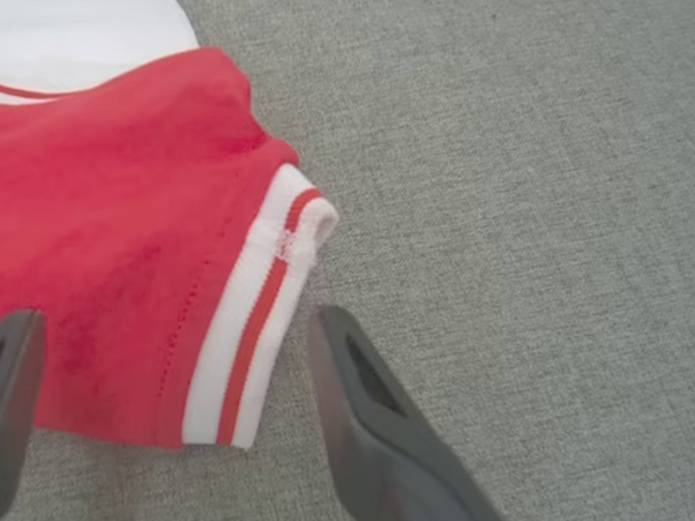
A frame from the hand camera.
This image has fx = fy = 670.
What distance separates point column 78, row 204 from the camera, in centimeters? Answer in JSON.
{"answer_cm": 15.4}
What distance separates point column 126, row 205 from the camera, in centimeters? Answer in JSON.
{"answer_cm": 15.1}
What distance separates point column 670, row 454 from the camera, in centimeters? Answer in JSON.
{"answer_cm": 18.0}
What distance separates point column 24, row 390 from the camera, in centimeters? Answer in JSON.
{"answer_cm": 9.0}
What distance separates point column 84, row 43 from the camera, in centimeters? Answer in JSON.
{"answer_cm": 21.5}
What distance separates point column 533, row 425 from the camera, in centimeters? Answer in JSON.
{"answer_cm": 17.8}
